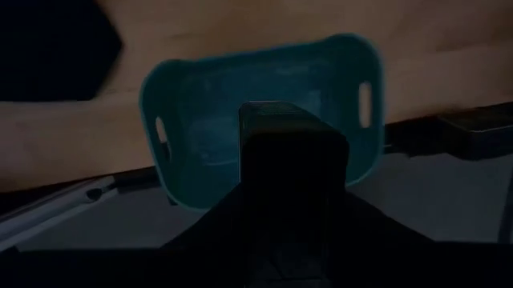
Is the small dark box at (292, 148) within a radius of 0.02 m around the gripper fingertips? No
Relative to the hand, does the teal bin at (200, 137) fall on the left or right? Left
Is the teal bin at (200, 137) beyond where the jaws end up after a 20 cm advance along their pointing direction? No
